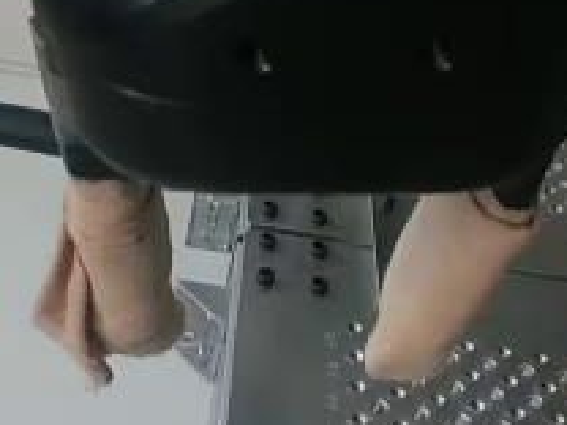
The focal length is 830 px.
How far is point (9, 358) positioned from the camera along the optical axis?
51.46 inches

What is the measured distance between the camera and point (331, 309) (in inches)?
17.37

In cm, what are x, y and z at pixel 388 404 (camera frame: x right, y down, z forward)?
(5.1, 9.3, 39.9)

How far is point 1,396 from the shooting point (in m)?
1.249

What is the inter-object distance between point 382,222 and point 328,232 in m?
0.035

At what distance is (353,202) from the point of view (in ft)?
1.691

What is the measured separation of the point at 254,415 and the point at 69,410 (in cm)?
95.7

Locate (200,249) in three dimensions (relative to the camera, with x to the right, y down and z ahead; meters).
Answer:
(-0.055, 0.024, 0.545)

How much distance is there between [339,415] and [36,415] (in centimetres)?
96.2

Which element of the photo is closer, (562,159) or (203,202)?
(203,202)

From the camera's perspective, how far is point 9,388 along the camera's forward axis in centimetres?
126.1

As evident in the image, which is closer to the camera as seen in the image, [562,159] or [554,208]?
[554,208]

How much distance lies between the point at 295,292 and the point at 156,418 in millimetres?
898

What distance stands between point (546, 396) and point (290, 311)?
13.6 centimetres

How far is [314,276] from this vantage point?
17.89 inches

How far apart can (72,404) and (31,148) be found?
791 millimetres

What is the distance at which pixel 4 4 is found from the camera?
166.8 cm

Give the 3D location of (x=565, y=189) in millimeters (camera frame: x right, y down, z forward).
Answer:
(191, -15, 579)

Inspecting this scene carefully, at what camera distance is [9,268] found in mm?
1457

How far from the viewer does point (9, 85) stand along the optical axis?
172.4 centimetres
